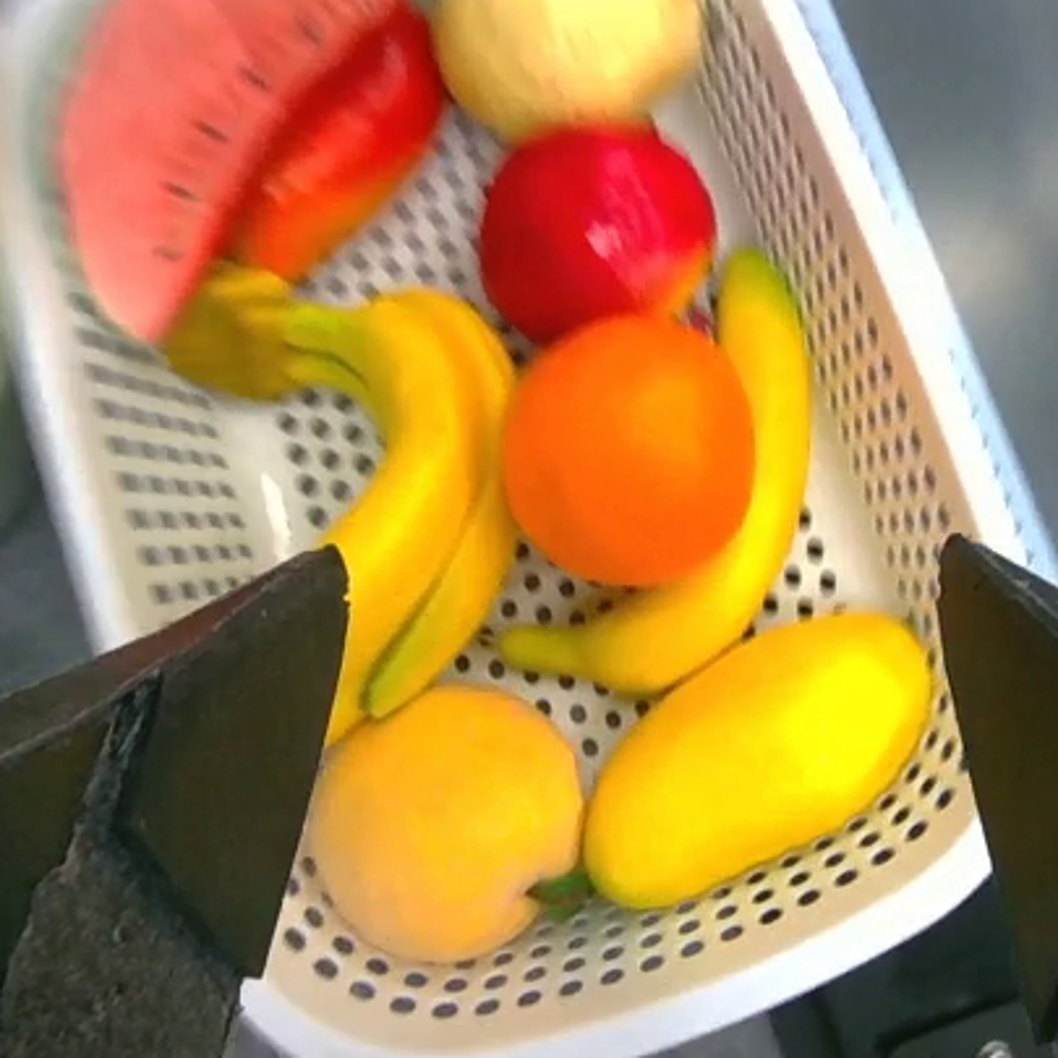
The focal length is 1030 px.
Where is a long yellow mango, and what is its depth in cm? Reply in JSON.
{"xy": [753, 753], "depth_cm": 29.3}
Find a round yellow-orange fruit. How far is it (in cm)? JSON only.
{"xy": [442, 821], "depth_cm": 27.8}
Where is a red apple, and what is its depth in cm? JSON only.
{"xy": [599, 231], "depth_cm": 30.3}
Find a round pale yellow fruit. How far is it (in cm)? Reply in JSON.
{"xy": [560, 19], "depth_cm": 31.6}
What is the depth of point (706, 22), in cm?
33.7
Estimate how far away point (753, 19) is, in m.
0.31
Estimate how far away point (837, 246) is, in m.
0.31
